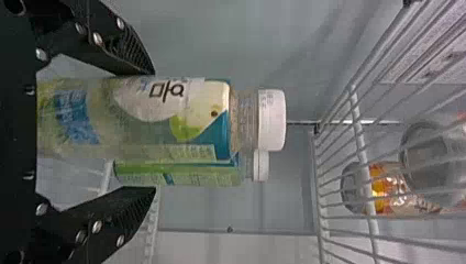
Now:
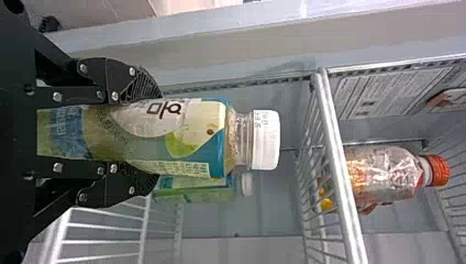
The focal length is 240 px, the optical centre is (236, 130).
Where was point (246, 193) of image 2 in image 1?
[259, 175]
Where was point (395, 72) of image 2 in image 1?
out of view
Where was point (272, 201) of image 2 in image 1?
[278, 189]
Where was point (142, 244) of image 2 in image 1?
hidden
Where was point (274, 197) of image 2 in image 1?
[281, 183]
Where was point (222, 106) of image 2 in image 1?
moved
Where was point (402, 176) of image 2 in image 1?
out of view
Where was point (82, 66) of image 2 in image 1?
moved
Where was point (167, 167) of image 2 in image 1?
moved
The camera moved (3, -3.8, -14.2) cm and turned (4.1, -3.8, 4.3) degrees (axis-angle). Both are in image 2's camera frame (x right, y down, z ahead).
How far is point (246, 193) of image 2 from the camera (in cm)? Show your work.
In image 1: (259, 175)
Lens distortion: small
With the camera's turn undone = (259, 175) rotated by (-4.1, 3.8, -4.3) degrees = (280, 191)
Parallax in x = 280 - 246 = 34 px
Pixels from centre = 280 - 236 = 44 px
Depth = (focal length * move right - pixels from centre * move ahead) / parallax = (240 * 3 - 44 * (-14.2)) / 34 = (720 - (-624.8)) / 34 = 1344.8 / 34 = 39.6 cm
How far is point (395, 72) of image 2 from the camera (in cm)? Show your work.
In image 1: out of view, so can't triangulate
Depth ≈ 31.5 cm
